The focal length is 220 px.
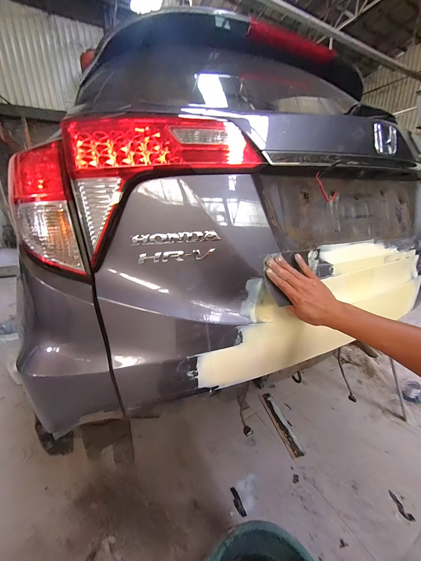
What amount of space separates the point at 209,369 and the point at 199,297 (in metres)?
0.154

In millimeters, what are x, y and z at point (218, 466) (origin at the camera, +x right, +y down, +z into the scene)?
(32, 740, 878)

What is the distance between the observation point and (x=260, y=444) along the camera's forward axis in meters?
0.949

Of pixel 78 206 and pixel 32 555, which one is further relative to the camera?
pixel 32 555

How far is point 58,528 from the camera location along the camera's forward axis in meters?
0.707

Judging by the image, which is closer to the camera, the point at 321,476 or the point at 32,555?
the point at 32,555

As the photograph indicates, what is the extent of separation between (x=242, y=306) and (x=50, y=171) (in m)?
0.496

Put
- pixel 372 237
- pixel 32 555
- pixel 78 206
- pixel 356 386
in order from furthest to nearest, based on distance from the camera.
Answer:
pixel 356 386 > pixel 32 555 > pixel 372 237 > pixel 78 206

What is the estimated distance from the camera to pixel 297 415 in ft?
3.511

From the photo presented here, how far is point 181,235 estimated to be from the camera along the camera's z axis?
0.399m

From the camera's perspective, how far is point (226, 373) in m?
0.480

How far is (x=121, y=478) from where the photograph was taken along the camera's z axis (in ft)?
2.686

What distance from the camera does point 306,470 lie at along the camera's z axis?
2.810ft

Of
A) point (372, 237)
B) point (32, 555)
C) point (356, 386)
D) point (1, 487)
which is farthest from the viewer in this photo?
point (356, 386)

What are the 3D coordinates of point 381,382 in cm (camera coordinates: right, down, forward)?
(97.8, 58.2, 126.2)

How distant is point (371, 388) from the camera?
4.007 feet

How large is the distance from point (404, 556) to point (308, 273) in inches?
35.90

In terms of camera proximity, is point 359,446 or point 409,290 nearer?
point 409,290

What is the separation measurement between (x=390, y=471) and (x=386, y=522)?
184 mm

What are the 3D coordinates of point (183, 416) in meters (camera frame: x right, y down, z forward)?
(-0.126, 0.626, 1.012)

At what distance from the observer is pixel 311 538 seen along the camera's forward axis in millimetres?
685

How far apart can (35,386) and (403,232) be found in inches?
42.52

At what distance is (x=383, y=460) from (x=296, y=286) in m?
0.974
